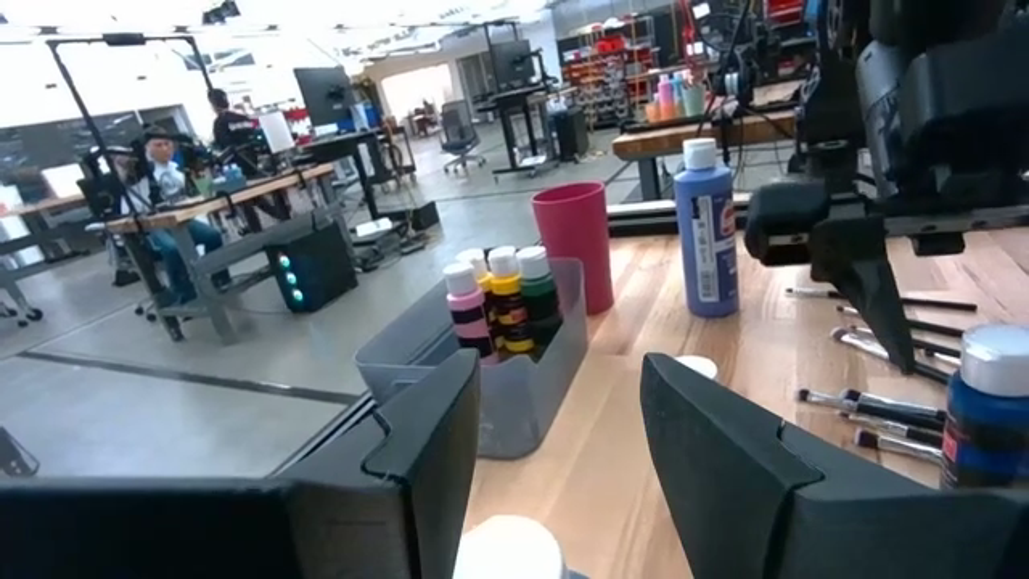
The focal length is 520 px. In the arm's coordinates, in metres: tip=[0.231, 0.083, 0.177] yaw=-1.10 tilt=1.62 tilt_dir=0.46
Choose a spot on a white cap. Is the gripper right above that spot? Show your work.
White cap: at (994, 344)
Spot straight below the gripper: below the picture
Gap right in the picture: about 0.171 m
Gap up in the picture: about 0.093 m
Picture right, in the arm's axes = (cos(yaw), sin(yaw)) = (cos(-1.10), sin(-1.10)) = (0.454, -0.891)
Picture up, in the arm's axes = (-sin(yaw), cos(yaw)) = (0.891, 0.454)
Move = gap right * picture right + gap up * picture up = 0.171 * (0.454, -0.891) + 0.093 * (0.891, 0.454) = (0.160, -0.110) m
Target = tip + move = (0.231, 0.083) + (0.160, -0.110) = (0.391, -0.027) m
Distance to move = sqrt(0.160^2 + (-0.110)^2) = 0.194 m
Lined up (within 0.02 m)? 0.194 >= 0.02, so no
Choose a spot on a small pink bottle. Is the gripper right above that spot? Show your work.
Small pink bottle: at (467, 298)
Spot straight below the gripper: below the picture
Gap right in the picture: about -0.070 m
Gap up in the picture: about 0.335 m
Picture right, in the arm's axes = (cos(yaw), sin(yaw)) = (cos(-1.10), sin(-1.10)) = (0.454, -0.891)
Picture up, in the arm's axes = (-sin(yaw), cos(yaw)) = (0.891, 0.454)
Move = gap right * picture right + gap up * picture up = -0.070 * (0.454, -0.891) + 0.335 * (0.891, 0.454) = (0.267, 0.214) m
Target = tip + move = (0.231, 0.083) + (0.267, 0.214) = (0.498, 0.297) m
Distance to move = sqrt(0.267^2 + 0.214^2) = 0.342 m
Lined up (within 0.02 m)? 0.342 >= 0.02, so no
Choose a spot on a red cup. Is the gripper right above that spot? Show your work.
Red cup: at (569, 206)
Spot straight below the gripper: below the picture
Gap right in the picture: about 0.036 m
Gap up in the picture: about 0.412 m
Picture right, in the arm's axes = (cos(yaw), sin(yaw)) = (cos(-1.10), sin(-1.10)) = (0.454, -0.891)
Picture up, in the arm's axes = (-sin(yaw), cos(yaw)) = (0.891, 0.454)
Move = gap right * picture right + gap up * picture up = 0.036 * (0.454, -0.891) + 0.412 * (0.891, 0.454) = (0.383, 0.155) m
Target = tip + move = (0.231, 0.083) + (0.383, 0.155) = (0.614, 0.238) m
Distance to move = sqrt(0.383^2 + 0.155^2) = 0.413 m
Lined up (within 0.02 m)? 0.413 >= 0.02, so no
